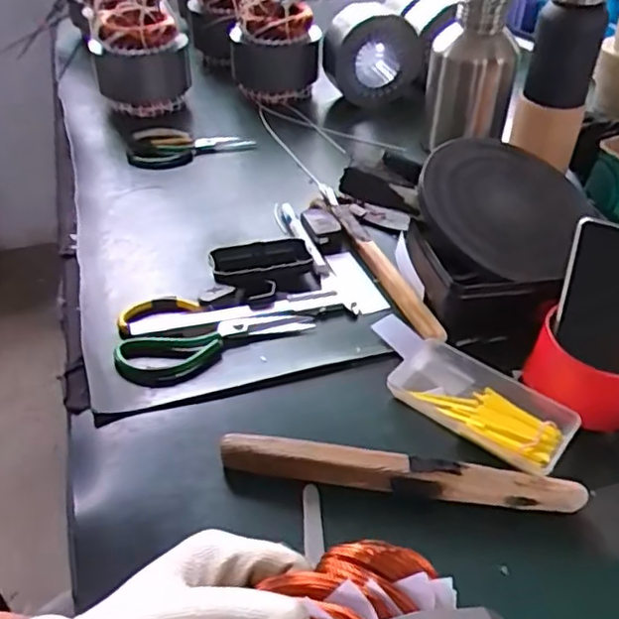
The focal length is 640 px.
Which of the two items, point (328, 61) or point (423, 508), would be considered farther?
point (328, 61)

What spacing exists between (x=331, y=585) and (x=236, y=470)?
0.836 feet

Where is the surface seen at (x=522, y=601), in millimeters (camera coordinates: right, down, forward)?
(146, 201, 441)

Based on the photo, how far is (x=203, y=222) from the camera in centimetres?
81.0

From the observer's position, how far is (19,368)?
1641mm

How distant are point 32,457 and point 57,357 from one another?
295 mm

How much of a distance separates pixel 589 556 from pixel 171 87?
35.54 inches

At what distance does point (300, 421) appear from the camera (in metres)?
0.574

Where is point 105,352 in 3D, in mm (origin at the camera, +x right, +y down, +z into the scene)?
(-195, 41, 612)

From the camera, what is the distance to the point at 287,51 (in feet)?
3.580

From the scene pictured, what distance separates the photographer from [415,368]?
61.4cm

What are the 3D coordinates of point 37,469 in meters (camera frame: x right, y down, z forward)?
(-0.613, 0.361, 1.442)

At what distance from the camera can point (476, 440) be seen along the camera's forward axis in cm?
54.9

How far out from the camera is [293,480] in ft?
1.689

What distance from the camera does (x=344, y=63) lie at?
3.565 feet

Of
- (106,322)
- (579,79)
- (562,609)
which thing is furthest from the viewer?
(579,79)

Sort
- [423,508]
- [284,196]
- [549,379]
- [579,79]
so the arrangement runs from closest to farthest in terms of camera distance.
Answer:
[423,508]
[549,379]
[579,79]
[284,196]

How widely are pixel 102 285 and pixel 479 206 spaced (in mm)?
412

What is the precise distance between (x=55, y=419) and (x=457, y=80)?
1195mm

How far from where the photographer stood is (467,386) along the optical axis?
61.1 cm

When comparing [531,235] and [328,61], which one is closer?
[531,235]

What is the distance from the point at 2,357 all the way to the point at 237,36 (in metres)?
1.073

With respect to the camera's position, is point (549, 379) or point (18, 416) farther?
point (18, 416)
